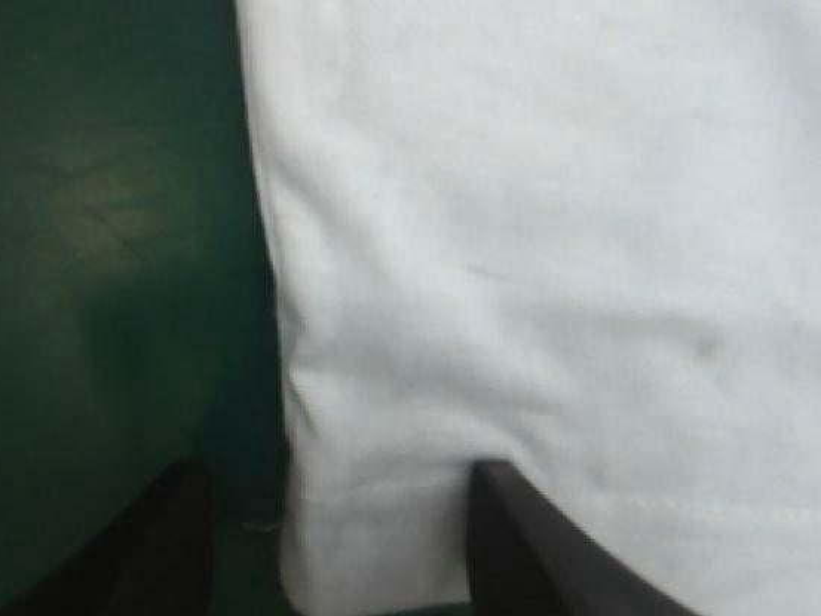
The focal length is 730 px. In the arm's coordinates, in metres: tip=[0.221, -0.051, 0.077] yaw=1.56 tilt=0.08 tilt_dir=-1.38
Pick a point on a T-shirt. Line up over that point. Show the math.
T-shirt: at (361, 564)
Spot straight below the gripper: (349, 512)
Gap right in the picture ≈ 0.002 m
Gap up in the picture ≈ -0.011 m
Picture right, in the arm's axes = (cos(yaw), sin(yaw)) = (cos(1.56), sin(1.56)) = (0.011, 1.000)
Picture up, in the arm's axes = (-sin(yaw), cos(yaw)) = (-1.000, 0.011)
Move = gap right × picture right + gap up × picture up = 0.002 × (0.011, 1.000) + (-0.011) × (-1.000, 0.011) = (0.011, 0.002) m
Target = tip + move = (0.221, -0.051) + (0.011, 0.002) = (0.232, -0.049) m
Distance to move = √(0.011² + 0.002²) = 0.011 m
Lined up before the move (within 0.02 m)? 0.011 < 0.02, so yes
